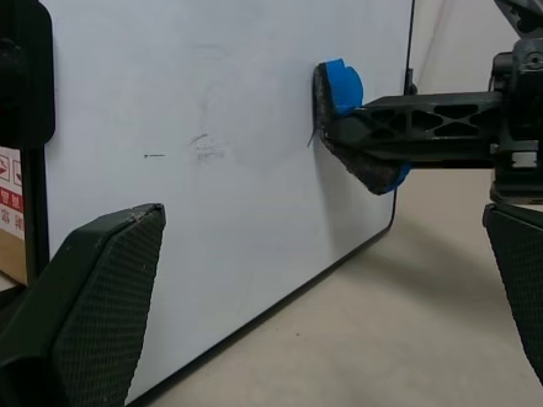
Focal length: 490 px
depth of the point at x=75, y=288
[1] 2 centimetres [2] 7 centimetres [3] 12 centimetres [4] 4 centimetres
2
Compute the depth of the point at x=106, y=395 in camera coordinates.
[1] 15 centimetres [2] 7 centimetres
2
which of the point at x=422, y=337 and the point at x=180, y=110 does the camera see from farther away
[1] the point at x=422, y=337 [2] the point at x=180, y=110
1
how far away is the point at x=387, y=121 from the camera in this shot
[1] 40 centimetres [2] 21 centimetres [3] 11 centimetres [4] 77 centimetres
2
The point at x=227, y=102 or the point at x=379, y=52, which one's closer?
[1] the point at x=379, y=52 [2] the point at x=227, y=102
2
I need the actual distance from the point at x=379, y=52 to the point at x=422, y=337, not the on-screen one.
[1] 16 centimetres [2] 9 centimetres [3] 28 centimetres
1
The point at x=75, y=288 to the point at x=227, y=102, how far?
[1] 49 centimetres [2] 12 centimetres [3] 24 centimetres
2
